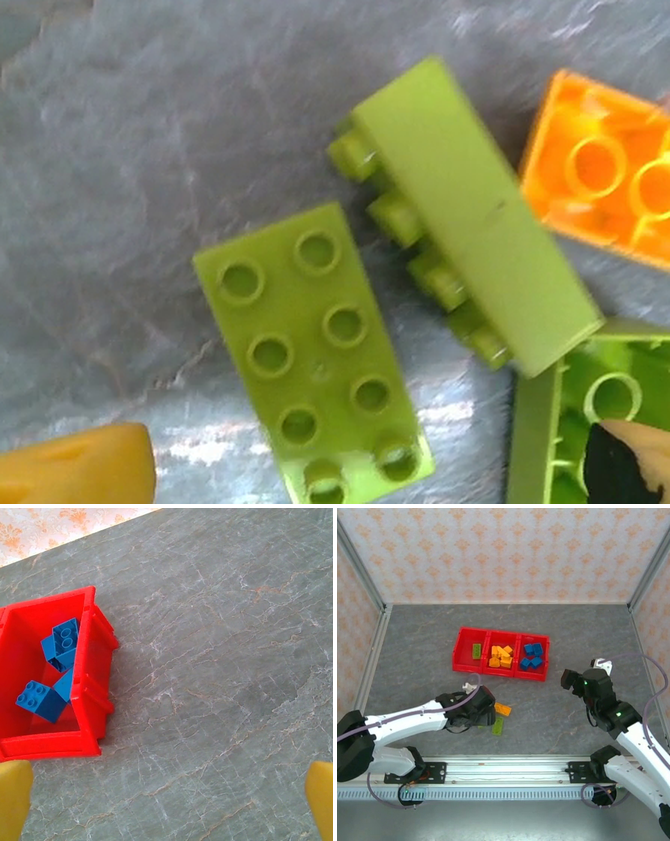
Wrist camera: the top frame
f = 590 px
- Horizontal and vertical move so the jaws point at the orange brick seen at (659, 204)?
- Translate 6.5 cm to the right and 2.2 cm up.
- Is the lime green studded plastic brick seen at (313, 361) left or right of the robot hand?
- That's left.
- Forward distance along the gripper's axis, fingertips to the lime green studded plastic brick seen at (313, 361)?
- The lime green studded plastic brick seen at (313, 361): 2.8 cm.
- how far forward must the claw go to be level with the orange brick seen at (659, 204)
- Around 5.2 cm forward.
